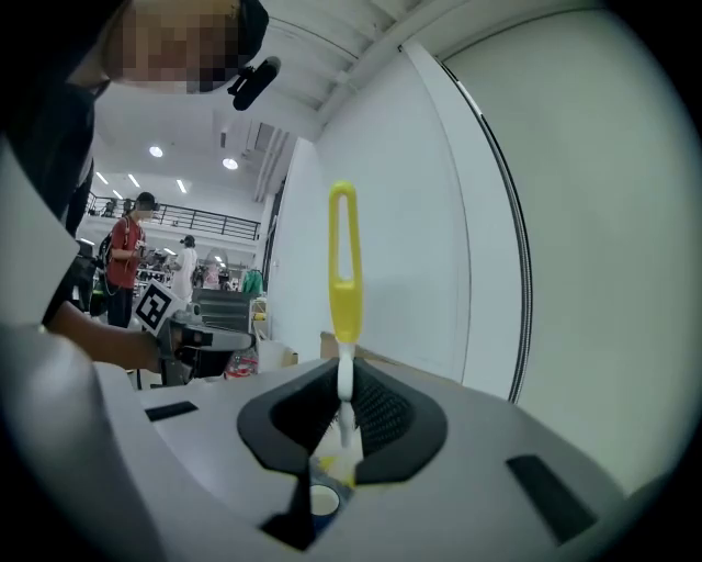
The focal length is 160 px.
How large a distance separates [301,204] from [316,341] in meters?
1.119

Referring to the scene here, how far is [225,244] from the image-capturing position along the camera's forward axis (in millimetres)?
4433

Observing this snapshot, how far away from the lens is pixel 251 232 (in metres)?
4.844

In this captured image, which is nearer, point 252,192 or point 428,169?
point 428,169

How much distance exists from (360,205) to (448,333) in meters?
0.549

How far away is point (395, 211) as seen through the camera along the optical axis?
487mm

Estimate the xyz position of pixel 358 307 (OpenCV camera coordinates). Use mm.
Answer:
(3, 17, 88)

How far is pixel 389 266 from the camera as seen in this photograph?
1.581 ft

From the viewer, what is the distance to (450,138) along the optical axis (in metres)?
0.314

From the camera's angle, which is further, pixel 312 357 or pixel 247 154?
pixel 247 154

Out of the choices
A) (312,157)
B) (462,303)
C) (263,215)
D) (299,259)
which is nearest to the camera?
(462,303)

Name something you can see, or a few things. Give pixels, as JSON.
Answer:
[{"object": "yellow brush", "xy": [343, 273]}]

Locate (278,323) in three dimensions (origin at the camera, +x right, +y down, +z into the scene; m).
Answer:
(-0.716, 0.445, 1.480)

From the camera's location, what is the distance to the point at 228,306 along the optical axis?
1.109 metres

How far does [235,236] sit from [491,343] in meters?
6.070

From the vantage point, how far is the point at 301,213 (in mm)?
1277

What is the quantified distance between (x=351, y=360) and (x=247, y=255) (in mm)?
5914

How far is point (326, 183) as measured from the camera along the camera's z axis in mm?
948
